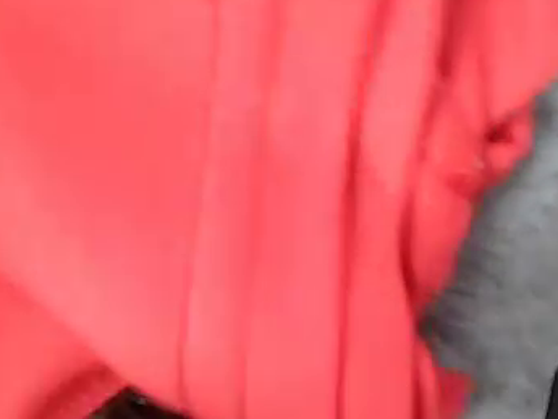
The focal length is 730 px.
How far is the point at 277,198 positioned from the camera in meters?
0.102

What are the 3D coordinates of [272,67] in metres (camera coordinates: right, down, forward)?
(-0.001, -0.019, 0.101)

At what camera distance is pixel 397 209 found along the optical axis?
0.331 feet

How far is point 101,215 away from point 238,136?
25 millimetres

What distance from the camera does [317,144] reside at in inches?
3.96

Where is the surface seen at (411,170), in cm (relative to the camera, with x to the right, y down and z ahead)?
(1.8, -0.5, 10.0)

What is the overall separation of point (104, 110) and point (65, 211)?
0.016 m

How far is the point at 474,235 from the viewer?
0.123 meters

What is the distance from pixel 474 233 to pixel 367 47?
41mm

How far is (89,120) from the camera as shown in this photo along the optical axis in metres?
0.111

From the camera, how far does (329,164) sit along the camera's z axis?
0.329 ft

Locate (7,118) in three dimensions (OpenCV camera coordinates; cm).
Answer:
(-4.0, -1.3, 11.1)

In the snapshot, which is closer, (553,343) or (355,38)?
(355,38)

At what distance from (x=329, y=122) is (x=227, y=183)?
0.017 meters

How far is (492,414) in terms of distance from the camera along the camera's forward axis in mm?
134

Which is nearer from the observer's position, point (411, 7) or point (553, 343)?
point (411, 7)

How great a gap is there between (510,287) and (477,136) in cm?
3.5

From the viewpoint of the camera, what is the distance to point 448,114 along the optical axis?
102mm

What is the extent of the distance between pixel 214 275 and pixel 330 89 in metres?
0.031

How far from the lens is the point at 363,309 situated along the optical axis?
0.104 m
